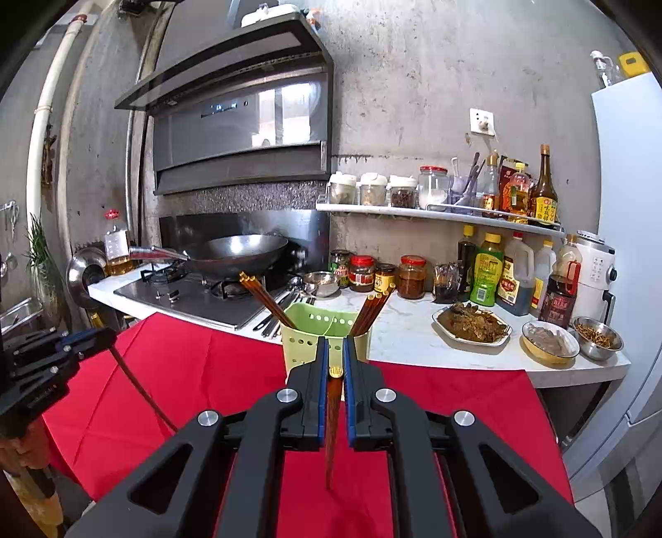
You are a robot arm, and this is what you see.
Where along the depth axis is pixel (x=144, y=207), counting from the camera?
110.5 centimetres

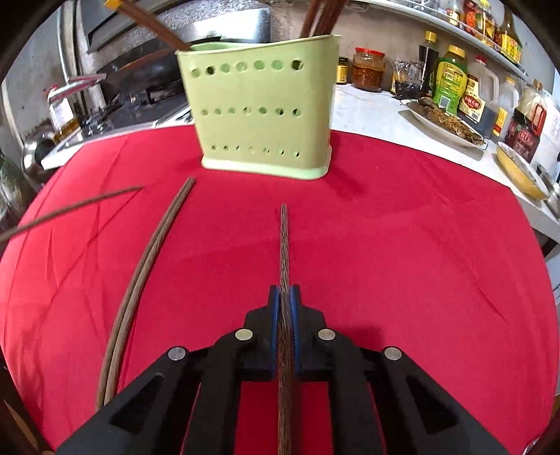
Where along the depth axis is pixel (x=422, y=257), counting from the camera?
14.5 centimetres

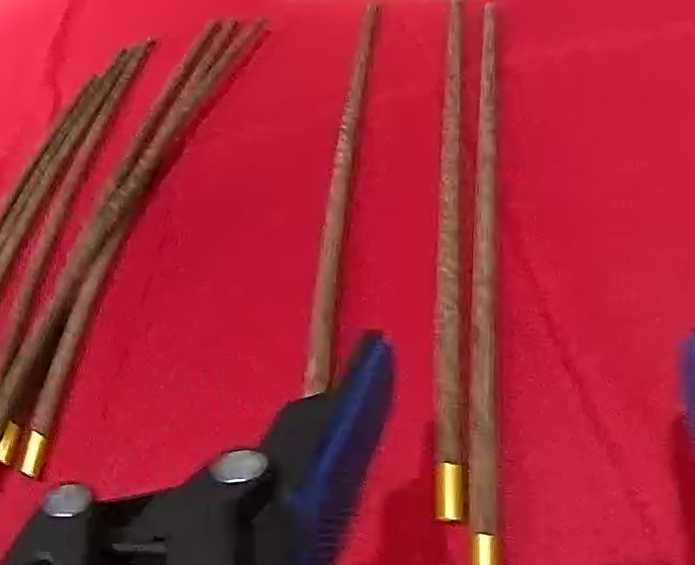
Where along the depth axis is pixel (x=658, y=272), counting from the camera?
17.6 centimetres

